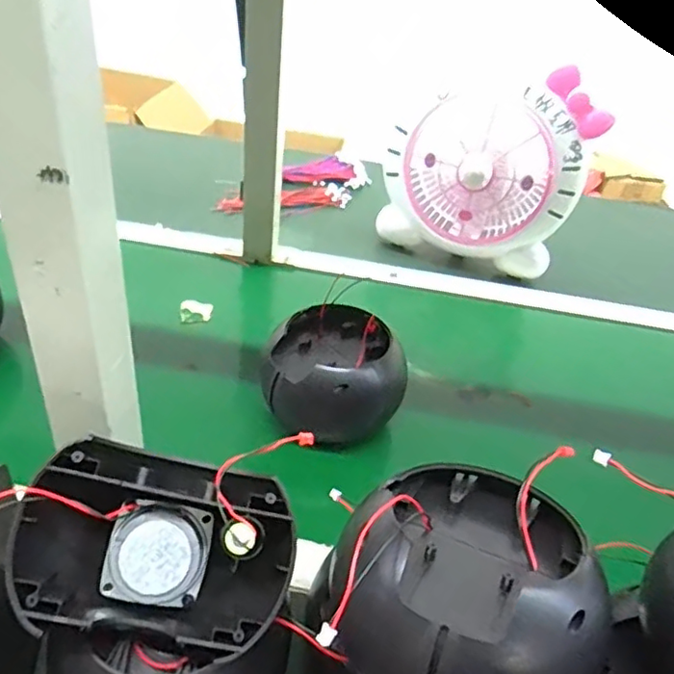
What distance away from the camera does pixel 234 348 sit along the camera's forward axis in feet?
2.066

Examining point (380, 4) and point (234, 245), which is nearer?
point (380, 4)

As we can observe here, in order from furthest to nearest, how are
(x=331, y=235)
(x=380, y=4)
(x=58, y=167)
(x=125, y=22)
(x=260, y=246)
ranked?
(x=125, y=22)
(x=331, y=235)
(x=260, y=246)
(x=380, y=4)
(x=58, y=167)

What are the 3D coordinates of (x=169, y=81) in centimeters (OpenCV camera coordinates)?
(-63.2, -96.7, 231.3)

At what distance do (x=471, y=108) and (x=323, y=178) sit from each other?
0.328 m

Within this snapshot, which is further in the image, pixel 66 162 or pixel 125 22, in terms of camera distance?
pixel 125 22

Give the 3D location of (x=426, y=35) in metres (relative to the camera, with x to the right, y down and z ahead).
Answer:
(0.106, -0.358, 0.724)

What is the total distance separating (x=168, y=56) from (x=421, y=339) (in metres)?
1.878

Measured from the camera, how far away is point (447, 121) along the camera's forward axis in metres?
0.782

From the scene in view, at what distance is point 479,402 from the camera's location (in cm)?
96.3

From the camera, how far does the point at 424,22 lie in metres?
0.715

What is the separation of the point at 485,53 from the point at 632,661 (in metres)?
0.645

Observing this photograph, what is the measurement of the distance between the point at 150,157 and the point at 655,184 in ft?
5.135

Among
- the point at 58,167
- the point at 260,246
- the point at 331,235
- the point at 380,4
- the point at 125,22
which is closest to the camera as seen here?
the point at 58,167

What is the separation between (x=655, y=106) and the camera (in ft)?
6.523

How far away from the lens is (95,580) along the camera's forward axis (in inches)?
12.97

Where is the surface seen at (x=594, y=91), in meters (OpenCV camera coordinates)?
(0.873, -0.831, 2.073)

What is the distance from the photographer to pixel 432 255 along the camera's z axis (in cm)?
89.4

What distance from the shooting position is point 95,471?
302 mm

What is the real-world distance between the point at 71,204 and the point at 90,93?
0.168 feet

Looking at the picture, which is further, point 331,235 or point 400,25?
point 331,235

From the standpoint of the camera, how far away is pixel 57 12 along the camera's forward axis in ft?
0.800

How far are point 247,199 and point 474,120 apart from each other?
0.303 metres
